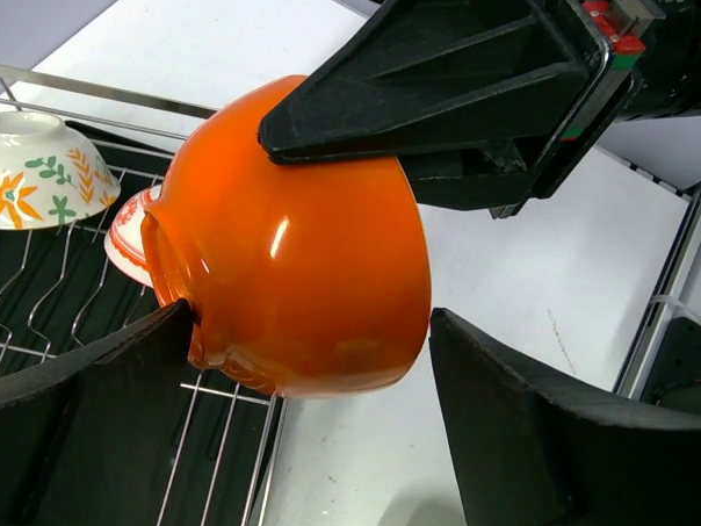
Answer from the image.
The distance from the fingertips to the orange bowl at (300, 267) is 0.041 m.
